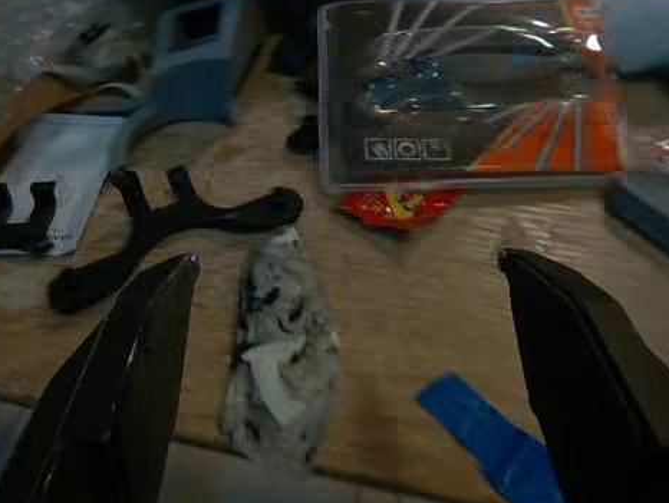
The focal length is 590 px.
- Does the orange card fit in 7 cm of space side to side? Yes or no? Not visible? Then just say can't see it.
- no
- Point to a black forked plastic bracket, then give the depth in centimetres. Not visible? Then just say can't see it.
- 157,222, 21.2 cm
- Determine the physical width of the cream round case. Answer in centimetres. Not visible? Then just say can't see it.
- can't see it
